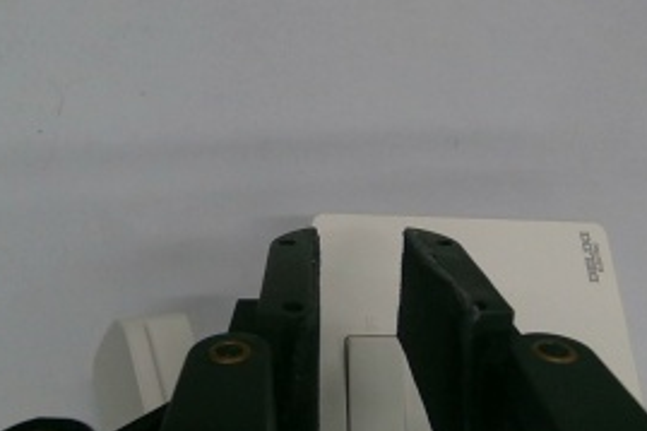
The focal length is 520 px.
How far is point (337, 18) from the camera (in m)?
0.194
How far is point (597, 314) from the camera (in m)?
0.138
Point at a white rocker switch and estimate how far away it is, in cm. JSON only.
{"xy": [376, 359], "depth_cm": 12.8}
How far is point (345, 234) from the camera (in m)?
0.139
